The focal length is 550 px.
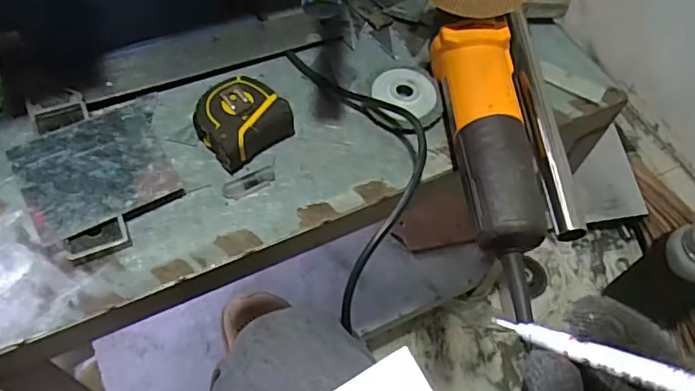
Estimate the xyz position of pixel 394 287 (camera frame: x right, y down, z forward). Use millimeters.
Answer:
(73, 142, 852)

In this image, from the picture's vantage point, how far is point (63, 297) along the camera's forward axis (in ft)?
1.32

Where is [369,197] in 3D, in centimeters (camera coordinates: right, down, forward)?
(1.9, 0.2, 46.5)

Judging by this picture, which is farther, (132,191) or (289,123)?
(289,123)

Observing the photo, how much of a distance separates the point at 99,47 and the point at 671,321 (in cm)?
97.4

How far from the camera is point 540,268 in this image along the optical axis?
102.8cm

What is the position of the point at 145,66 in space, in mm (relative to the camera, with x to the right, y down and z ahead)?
(-185, -118, 509)

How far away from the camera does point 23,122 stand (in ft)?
1.53

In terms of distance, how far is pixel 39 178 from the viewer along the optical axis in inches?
16.89

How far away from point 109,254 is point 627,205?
959 millimetres

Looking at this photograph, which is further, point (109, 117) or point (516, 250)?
point (109, 117)

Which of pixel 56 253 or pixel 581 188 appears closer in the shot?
pixel 56 253

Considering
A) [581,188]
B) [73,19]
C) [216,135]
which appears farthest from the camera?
[581,188]

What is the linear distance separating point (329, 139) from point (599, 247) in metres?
0.79

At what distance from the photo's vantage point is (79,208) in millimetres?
424

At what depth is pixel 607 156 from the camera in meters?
1.07

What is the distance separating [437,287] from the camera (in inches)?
33.00

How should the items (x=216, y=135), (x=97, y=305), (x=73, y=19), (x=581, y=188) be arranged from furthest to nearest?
(x=581, y=188)
(x=73, y=19)
(x=216, y=135)
(x=97, y=305)

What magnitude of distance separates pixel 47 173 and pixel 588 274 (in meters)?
0.95

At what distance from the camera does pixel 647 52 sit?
1.20 metres

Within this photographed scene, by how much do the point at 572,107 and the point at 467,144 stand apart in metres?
0.15

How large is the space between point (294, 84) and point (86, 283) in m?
0.25

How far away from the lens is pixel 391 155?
0.49 metres
